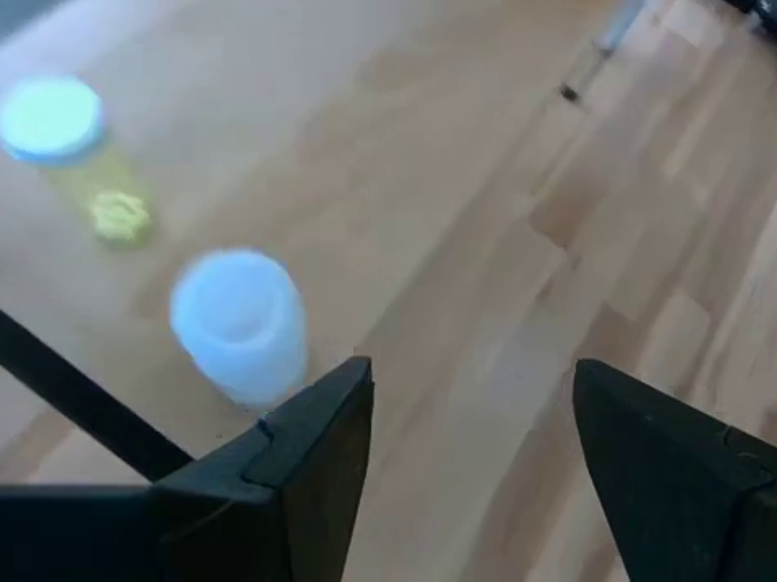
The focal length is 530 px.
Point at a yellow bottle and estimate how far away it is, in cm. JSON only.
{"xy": [51, 131], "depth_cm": 14.0}
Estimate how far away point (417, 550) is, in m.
0.30
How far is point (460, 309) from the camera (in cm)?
37.2
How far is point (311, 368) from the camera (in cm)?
19.2
